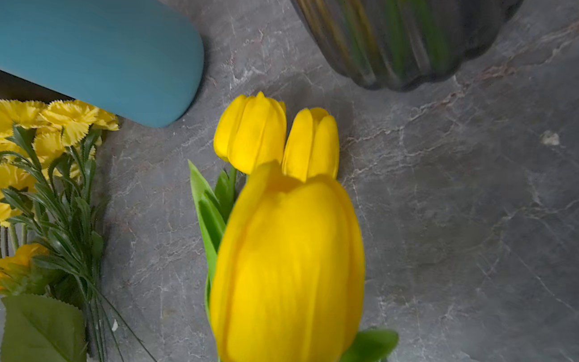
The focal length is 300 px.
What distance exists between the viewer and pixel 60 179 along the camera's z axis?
0.323 metres

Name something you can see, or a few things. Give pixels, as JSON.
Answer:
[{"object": "yellow tulip", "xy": [289, 279]}]

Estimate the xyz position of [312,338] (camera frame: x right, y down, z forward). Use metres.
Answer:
(0.005, 0.034, 0.071)

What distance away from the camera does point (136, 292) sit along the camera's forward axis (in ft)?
0.912

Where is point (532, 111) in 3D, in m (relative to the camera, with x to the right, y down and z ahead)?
(0.112, -0.030, 0.148)

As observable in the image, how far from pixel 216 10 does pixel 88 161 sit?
204mm

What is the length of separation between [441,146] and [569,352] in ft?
0.308

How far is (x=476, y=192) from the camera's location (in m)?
0.154

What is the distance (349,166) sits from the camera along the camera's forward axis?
0.189m

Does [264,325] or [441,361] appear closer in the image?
[264,325]

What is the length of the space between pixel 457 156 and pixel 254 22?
184 millimetres

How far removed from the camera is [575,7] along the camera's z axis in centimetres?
14.5

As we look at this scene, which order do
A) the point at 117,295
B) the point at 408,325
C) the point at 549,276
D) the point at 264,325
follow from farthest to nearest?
the point at 117,295, the point at 408,325, the point at 549,276, the point at 264,325

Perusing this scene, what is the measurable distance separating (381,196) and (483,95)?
0.225 ft

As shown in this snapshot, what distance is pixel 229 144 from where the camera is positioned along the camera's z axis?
0.631 feet

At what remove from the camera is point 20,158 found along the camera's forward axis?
30.9cm

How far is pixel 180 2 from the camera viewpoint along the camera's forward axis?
12.39 inches

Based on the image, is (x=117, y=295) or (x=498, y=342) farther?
(x=117, y=295)
